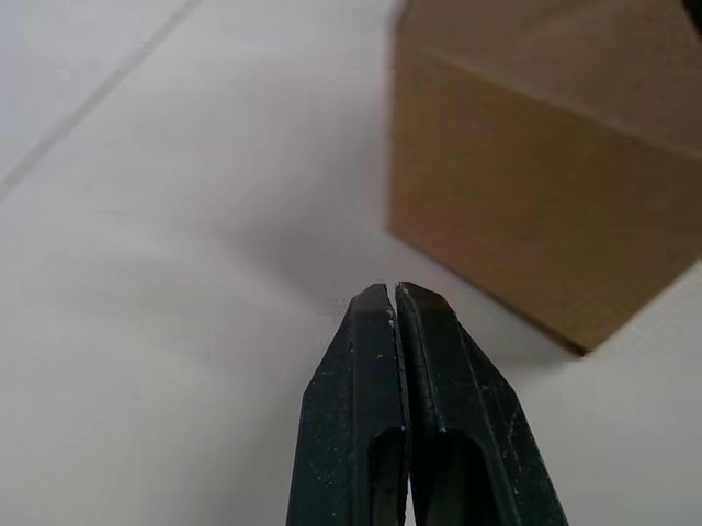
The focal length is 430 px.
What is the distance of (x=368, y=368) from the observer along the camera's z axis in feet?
0.214

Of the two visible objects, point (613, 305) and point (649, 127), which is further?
point (613, 305)

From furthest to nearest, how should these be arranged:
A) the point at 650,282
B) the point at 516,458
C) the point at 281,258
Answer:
the point at 281,258 → the point at 650,282 → the point at 516,458

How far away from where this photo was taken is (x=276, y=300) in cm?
11.9

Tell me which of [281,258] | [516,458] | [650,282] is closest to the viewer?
[516,458]

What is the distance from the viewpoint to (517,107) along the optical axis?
7.2cm

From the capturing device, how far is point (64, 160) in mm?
157

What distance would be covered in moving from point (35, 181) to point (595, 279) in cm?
17.9

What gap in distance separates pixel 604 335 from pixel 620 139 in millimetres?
56

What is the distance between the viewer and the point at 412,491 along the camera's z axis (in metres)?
0.063

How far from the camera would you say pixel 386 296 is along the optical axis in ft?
0.273

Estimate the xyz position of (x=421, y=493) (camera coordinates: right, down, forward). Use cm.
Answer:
(1.0, 3.4, 6.2)

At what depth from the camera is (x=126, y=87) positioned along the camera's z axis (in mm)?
177

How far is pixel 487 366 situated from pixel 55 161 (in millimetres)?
167

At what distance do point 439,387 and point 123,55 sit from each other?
0.661 feet

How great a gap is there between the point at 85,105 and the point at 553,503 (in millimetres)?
201

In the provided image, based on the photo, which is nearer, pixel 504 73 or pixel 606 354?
pixel 504 73

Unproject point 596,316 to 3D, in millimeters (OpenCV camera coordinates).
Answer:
(56, 13, 98)

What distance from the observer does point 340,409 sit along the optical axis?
0.062m

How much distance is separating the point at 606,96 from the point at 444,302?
0.042m

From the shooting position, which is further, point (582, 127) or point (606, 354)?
point (606, 354)

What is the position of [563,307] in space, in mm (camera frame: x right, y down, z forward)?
(51, 11, 102)

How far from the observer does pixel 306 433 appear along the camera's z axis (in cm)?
6.1
